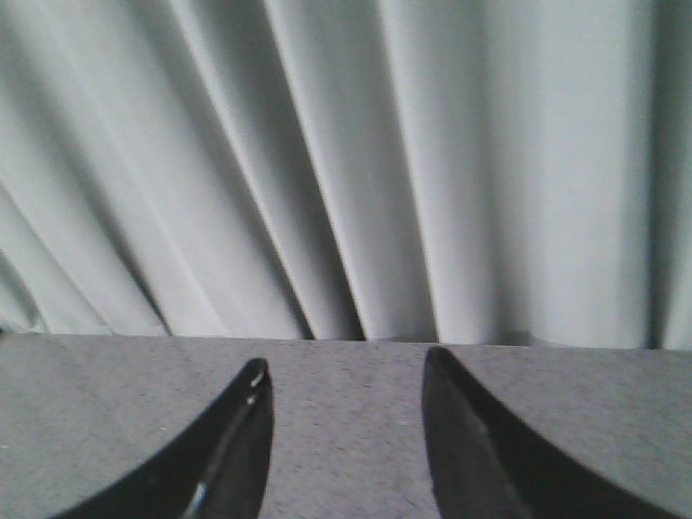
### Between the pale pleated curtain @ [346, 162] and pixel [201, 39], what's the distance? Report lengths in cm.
Approx. 15.6 cm

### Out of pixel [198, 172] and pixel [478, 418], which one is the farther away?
Pixel [198, 172]

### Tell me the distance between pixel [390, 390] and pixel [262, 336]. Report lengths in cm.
Approx. 19.1 cm

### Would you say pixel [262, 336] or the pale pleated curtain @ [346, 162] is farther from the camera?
Pixel [262, 336]

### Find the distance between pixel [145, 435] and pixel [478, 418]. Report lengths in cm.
Approx. 54.4 cm

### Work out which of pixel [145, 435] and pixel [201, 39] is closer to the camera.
Pixel [201, 39]

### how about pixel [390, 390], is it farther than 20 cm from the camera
Yes

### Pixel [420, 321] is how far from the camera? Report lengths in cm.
Approx. 57.8 cm

